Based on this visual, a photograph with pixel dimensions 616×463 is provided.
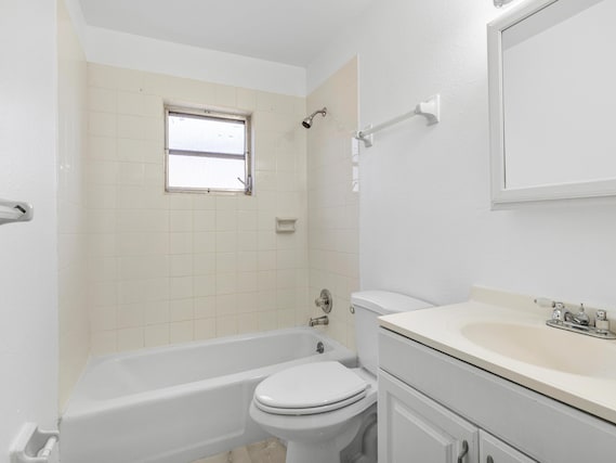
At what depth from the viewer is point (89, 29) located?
1.95 metres

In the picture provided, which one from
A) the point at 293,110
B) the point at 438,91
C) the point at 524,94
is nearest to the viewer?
the point at 524,94

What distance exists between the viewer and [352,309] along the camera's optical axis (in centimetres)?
175

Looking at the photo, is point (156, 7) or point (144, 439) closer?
point (144, 439)

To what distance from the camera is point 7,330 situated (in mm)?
829

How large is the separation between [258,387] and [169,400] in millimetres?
484

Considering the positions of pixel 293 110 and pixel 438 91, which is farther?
pixel 293 110

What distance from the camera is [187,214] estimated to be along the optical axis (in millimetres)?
2178

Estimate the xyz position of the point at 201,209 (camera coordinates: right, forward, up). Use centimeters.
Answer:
(-75, 221, 15)

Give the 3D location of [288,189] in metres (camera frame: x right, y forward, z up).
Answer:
(-0.15, 2.47, 0.33)

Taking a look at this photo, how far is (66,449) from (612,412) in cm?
183

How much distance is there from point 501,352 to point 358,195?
1.15 m

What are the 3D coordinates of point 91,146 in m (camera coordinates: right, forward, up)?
(-1.33, 1.94, 0.52)

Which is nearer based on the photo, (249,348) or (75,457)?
(75,457)

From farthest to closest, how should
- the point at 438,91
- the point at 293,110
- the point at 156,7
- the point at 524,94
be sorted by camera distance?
the point at 293,110 → the point at 156,7 → the point at 438,91 → the point at 524,94

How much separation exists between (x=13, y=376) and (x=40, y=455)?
0.73ft

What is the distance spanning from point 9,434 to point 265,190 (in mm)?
1847

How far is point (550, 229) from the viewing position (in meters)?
0.96

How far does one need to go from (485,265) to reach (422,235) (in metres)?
0.32

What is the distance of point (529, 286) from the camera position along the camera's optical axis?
1.01m

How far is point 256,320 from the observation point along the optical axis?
237cm

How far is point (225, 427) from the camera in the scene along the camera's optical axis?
62.2 inches

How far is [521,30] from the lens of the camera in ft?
3.27
